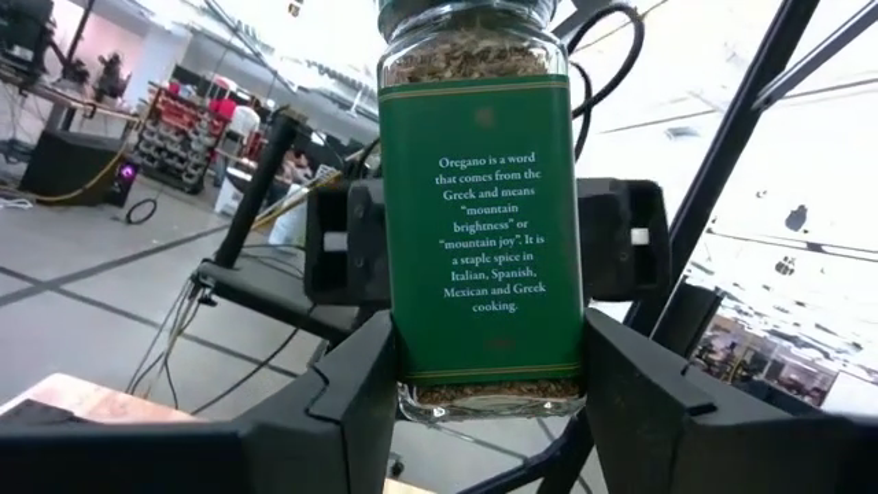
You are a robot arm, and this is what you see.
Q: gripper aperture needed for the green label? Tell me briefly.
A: A grasp on the green label requires a jaw opening of about 3.9 cm.
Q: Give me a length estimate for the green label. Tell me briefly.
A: The maximum extent of the green label is roughly 6.1 cm.
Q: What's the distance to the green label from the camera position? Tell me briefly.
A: From the viewpoint of this photo, the green label is 9.1 cm away.
